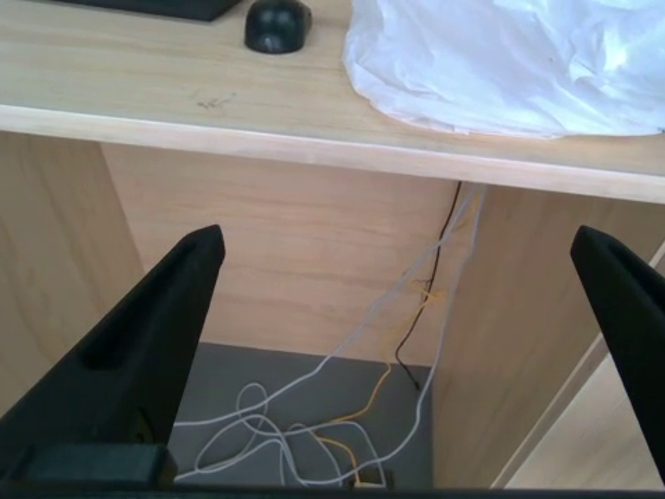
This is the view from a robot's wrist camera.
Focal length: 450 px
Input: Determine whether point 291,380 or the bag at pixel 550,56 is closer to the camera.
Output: the bag at pixel 550,56
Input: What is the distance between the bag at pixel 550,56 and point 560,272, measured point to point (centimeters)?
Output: approx. 31.1 centimeters
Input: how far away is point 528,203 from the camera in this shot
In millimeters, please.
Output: approx. 605 millimeters
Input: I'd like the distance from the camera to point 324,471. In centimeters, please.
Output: approx. 104.7 centimeters
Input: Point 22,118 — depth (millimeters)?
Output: approx. 291 millimeters
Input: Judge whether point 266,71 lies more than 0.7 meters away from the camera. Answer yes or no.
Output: no
